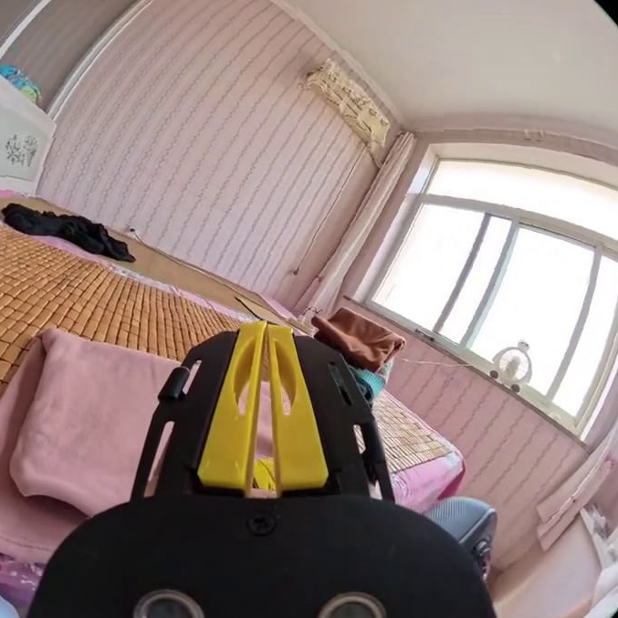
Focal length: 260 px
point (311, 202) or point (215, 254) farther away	point (311, 202)
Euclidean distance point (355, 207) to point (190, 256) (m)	1.84
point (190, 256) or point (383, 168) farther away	point (383, 168)
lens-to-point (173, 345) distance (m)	0.59
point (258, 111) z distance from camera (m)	1.89
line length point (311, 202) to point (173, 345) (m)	2.25
